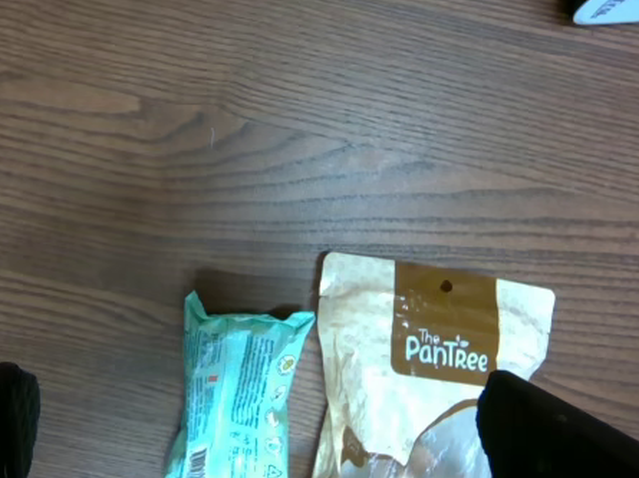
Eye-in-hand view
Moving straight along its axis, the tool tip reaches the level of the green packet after 13.9cm.
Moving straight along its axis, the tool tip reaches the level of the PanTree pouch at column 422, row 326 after 15.0cm.
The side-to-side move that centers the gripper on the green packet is 0.7cm to the left.
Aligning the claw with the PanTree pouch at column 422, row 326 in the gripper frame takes 10.0cm to the right and 10.2cm down.
